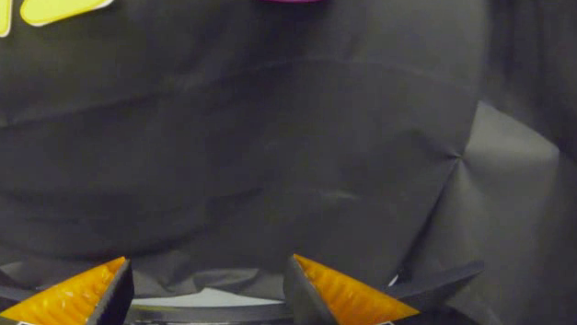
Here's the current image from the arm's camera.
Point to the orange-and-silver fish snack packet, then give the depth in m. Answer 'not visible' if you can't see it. not visible
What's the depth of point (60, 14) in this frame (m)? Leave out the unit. 0.254
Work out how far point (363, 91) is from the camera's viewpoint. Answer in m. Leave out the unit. 0.494
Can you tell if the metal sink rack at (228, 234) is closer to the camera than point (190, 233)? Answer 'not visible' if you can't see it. not visible
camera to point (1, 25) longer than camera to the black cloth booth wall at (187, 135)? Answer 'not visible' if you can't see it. nope
